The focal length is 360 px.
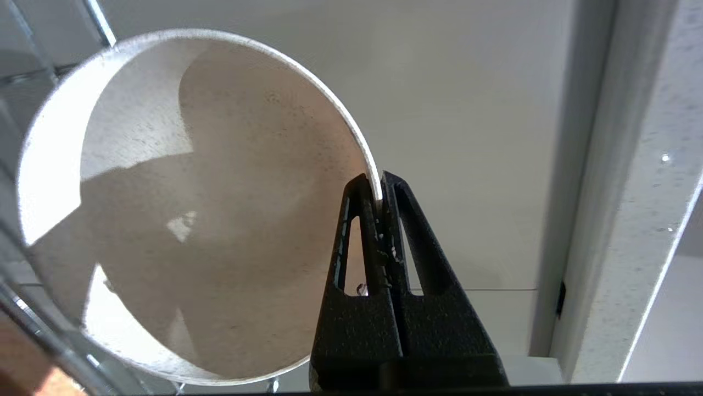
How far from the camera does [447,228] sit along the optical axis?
301mm

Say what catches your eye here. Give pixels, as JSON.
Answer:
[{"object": "cream-white bowl", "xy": [191, 219]}]
